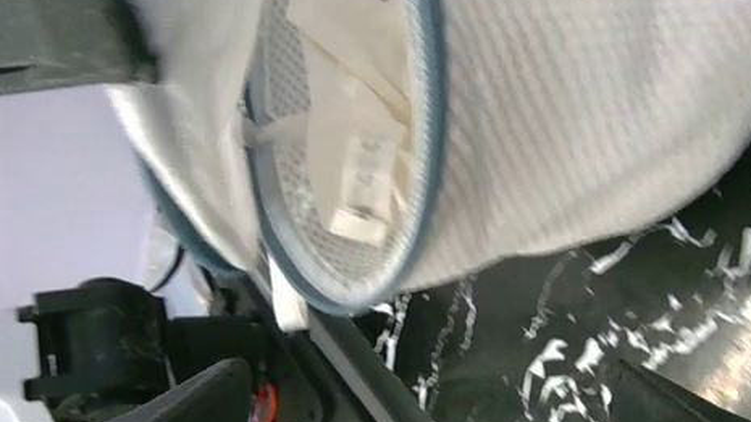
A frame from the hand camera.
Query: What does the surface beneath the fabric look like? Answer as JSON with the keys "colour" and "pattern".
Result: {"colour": "black", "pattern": "white marble-like veins"}
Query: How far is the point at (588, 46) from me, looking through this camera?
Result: About 14.7 cm
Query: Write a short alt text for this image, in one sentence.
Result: White fabric with blue trim above a black marbled surface.
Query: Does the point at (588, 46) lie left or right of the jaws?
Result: Right
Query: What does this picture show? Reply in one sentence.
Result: A close view of a white textured fabric item with blue-grey edging and a tag inside its opening, held over a black surface with white marbling, with black equipment at the left.
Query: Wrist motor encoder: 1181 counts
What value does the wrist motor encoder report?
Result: 1181 counts
